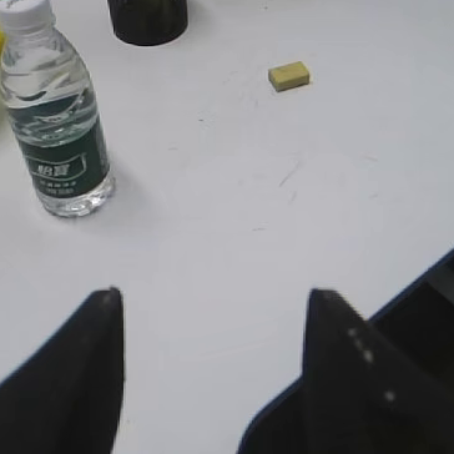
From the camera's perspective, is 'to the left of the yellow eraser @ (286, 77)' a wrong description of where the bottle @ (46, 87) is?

No

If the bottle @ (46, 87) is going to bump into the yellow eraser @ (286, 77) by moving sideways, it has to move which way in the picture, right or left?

Right

